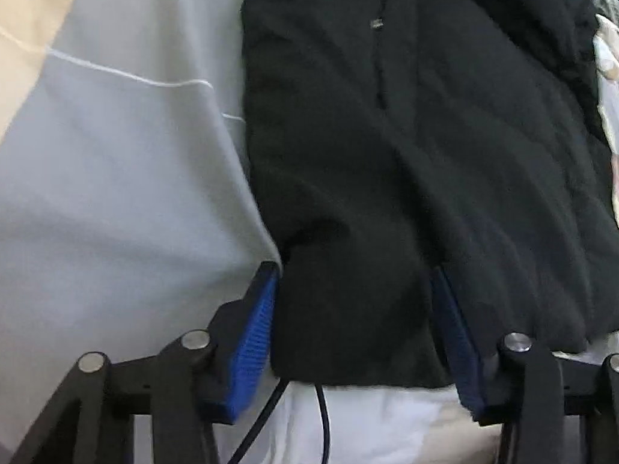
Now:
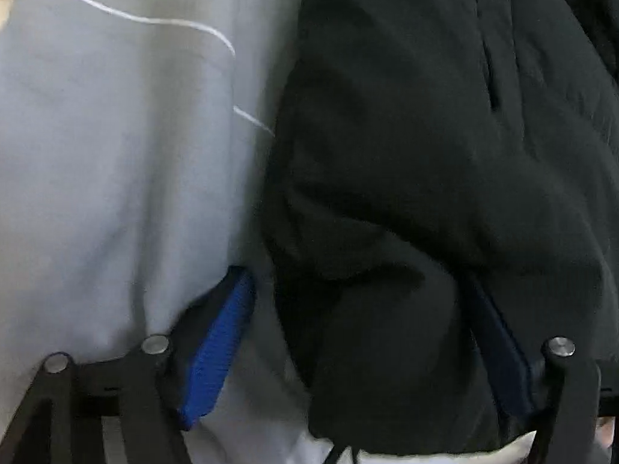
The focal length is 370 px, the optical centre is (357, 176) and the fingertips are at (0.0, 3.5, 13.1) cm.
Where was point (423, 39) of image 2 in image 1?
[320, 69]
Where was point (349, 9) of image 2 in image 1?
[267, 55]
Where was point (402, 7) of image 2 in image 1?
[306, 48]
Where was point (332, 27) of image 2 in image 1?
[256, 70]
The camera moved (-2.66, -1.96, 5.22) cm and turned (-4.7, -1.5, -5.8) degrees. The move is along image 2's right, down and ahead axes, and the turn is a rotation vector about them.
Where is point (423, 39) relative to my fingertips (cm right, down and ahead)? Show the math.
Match in image 1: (320, 69)
Lens distortion: small
Corrected for the turn = (320, 69) rotated by (4.7, 1.5, 5.8) degrees = (342, 33)
Disparity in x = 342 - 423 = -81 px
Pixels from centre = 342 - 357 = -15 px
Depth = (focal length · move right - pixels from centre · move ahead) / disparity = (370 · (-2.66) - (-15) · 5.22) / (-81) = (-984.2 - (-78.3)) / (-81) = -905.9 / (-81) = 11.2 cm
Right of the camera ≈ 2.1 cm
Down from the camera ≈ -4.4 cm
From the fingertips = (right, down, depth) - fingertips = (2.1, -4.4, 11.2) - (0.0, 3.5, 13.1) = (2.1, -7.9, -1.9) cm
Between the fingers? no
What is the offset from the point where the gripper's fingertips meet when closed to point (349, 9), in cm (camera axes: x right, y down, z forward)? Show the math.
Match in image 1: (267, 55)
Lens distortion: too large to triangulate
Depth ≈ 11.1 cm
Right of the camera ≈ -0.3 cm
Down from the camera ≈ -5.4 cm
From the fingertips = (right, down, depth) - fingertips = (-0.3, -5.4, 11.1) - (0.0, 3.5, 13.1) = (-0.3, -8.9, -2.0) cm
Between the fingers? no
